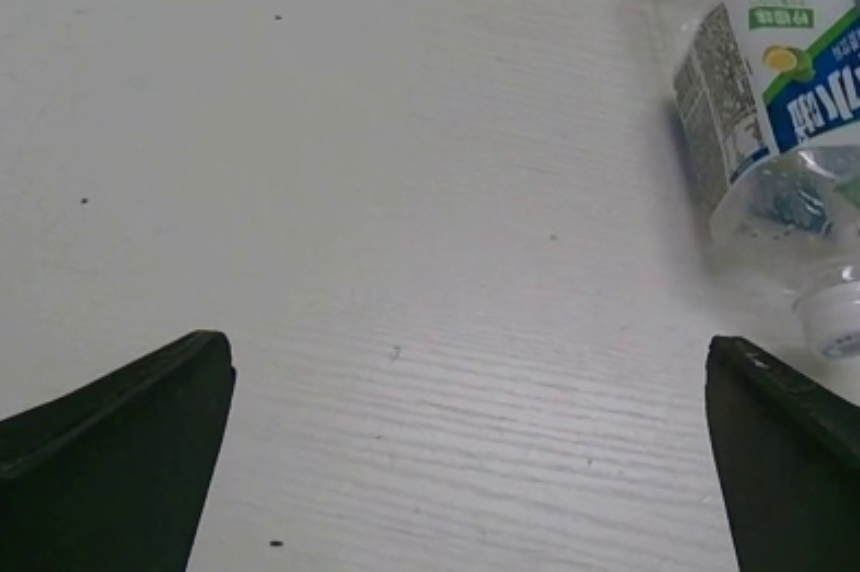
Query: Someone directly behind the camera, looking where it looks, wants to face the bottle at (804, 171). Should they turn left or right?
Result: right
Query: If a left-to-right scan line sweeps across the photo, does it pass the gripper after or before the bottle at (804, 171)?
Result: before
